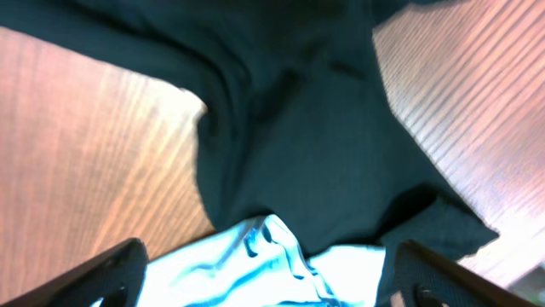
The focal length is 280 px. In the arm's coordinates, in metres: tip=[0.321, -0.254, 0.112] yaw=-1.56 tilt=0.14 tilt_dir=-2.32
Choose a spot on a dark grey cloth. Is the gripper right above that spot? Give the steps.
Dark grey cloth: pixel (311, 157)
Spot straight below the gripper: (254, 117)
Offset right in the picture: about 0.043 m
Offset up in the picture: about -0.032 m
Picture right, in the arm's axes = (cos(yaw), sin(yaw)) = (cos(-1.56), sin(-1.56)) = (0.011, -1.000)
Picture up, in the arm's axes = (-sin(yaw), cos(yaw)) = (1.000, 0.011)
Move = offset right * picture right + offset up * picture up = 0.043 * (0.011, -1.000) + (-0.032) * (1.000, 0.011) = (-0.032, -0.043) m
Target = tip + move = (0.321, -0.254) + (-0.032, -0.043) = (0.289, -0.297) m
Length of the move = sqrt((-0.032)^2 + (-0.043)^2) = 0.054 m
Lined up (within 0.02 m)? 0.054 >= 0.02, so no
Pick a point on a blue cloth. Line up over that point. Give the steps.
Blue cloth: pixel (243, 268)
Spot straight below the gripper: (254, 117)
Offset right in the picture: about -0.016 m
Offset up in the picture: about -0.155 m
Picture right, in the arm's axes = (cos(yaw), sin(yaw)) = (cos(-1.56), sin(-1.56)) = (0.011, -1.000)
Picture up, in the arm's axes = (-sin(yaw), cos(yaw)) = (1.000, 0.011)
Move = offset right * picture right + offset up * picture up = -0.016 * (0.011, -1.000) + (-0.155) * (1.000, 0.011) = (-0.155, 0.014) m
Target = tip + move = (0.321, -0.254) + (-0.155, 0.014) = (0.166, -0.240) m
Length of the move = sqrt((-0.155)^2 + 0.014^2) = 0.156 m
Lined up already (within 0.02 m)? 0.156 >= 0.02, so no
